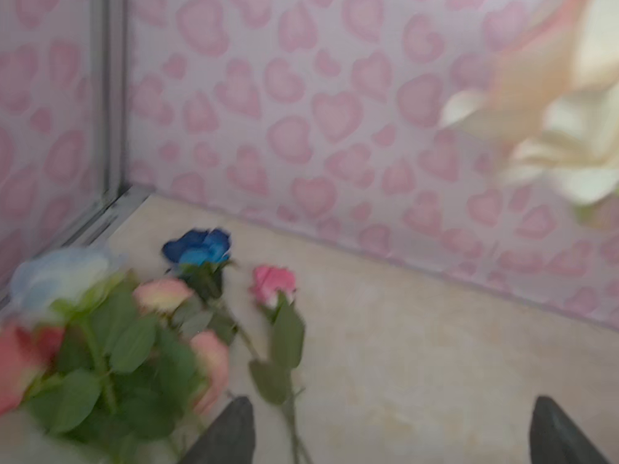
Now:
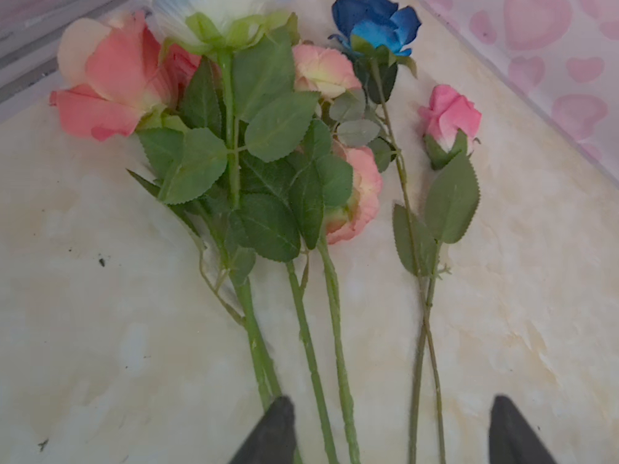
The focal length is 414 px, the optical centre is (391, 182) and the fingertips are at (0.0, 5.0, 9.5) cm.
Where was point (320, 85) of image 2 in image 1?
[160, 306]
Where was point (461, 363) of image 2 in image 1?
[333, 449]
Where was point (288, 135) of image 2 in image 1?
[141, 347]
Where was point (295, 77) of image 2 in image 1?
[139, 309]
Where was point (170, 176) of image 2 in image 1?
[56, 416]
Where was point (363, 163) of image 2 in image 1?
[206, 341]
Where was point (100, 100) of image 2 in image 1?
out of view
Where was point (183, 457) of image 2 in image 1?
out of view
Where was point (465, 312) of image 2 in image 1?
[326, 412]
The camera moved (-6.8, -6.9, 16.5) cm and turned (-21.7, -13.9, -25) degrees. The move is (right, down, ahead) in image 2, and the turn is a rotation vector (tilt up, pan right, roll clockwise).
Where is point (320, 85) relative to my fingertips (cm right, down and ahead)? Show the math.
Same point in image 1: (160, 306)
Lens distortion: small, but non-square pixels can throw off triangulation
Depth by eye ~ 28.4 cm
Right of the camera ~ -4.9 cm
Down from the camera ~ -6.3 cm
Offset = (right, down, depth) - fingertips = (-4.9, -6.3, 28.4) - (0.0, 5.0, 9.5) = (-4.9, -11.3, 18.9) cm
Between the fingers? no
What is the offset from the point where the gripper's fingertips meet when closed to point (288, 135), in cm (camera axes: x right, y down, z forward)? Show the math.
Same point in image 1: (141, 347)
Lens distortion: small, but non-square pixels can throw off triangulation
Depth by eye ~ 24.9 cm
Right of the camera ~ -6.2 cm
Down from the camera ~ -2.6 cm
Offset = (right, down, depth) - fingertips = (-6.2, -2.6, 24.9) - (0.0, 5.0, 9.5) = (-6.2, -7.6, 15.4) cm
Between the fingers? no
